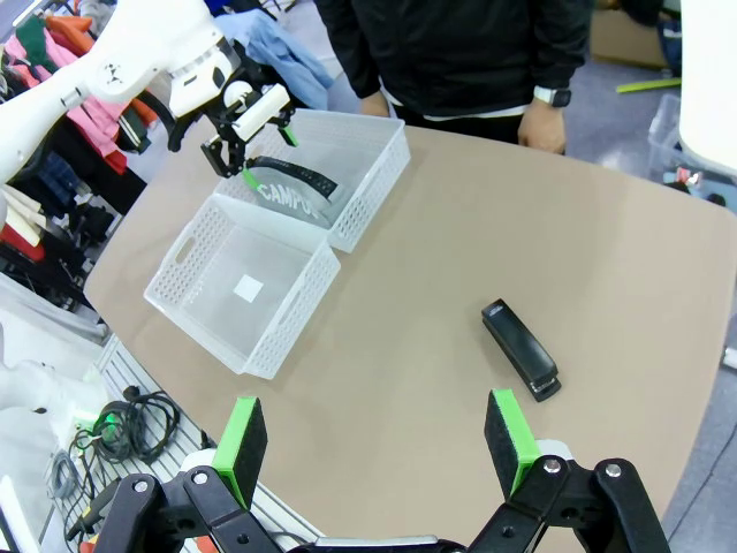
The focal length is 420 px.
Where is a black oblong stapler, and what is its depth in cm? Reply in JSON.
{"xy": [536, 368], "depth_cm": 38.4}
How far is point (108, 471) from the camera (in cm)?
75.0
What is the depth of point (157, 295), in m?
0.654
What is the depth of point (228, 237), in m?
0.729
